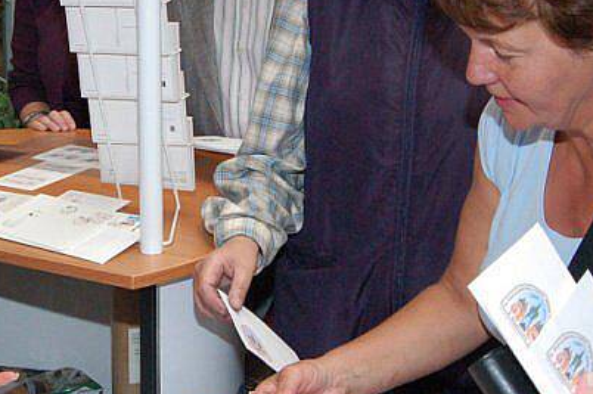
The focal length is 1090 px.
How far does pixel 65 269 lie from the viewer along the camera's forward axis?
7.11 feet

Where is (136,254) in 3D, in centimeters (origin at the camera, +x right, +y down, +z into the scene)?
(-33, 12, 223)

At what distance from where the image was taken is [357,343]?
5.80 ft

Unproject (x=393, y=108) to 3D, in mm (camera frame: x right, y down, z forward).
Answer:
(179, -166, 2065)

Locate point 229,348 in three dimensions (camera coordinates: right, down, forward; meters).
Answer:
(-0.15, 0.33, 2.41)

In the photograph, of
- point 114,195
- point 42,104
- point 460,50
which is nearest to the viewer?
point 460,50

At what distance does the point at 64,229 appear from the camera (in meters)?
2.33

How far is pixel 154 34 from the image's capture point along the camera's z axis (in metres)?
2.04

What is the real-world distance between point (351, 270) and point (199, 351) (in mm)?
410

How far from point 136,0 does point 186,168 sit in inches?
20.4

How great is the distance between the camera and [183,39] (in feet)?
9.71

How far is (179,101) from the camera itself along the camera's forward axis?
7.56ft

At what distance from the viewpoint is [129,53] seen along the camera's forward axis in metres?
2.29

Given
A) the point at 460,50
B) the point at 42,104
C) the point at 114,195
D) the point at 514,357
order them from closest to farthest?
the point at 514,357 → the point at 460,50 → the point at 114,195 → the point at 42,104

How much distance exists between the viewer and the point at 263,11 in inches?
114

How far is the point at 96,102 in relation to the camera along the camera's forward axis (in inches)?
94.7

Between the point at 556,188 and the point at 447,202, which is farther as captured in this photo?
the point at 447,202

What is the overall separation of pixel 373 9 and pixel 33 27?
1.63 metres

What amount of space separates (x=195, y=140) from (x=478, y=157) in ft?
3.83

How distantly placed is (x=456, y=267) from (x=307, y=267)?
0.47 metres

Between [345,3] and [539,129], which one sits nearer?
[539,129]

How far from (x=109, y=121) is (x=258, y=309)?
621mm
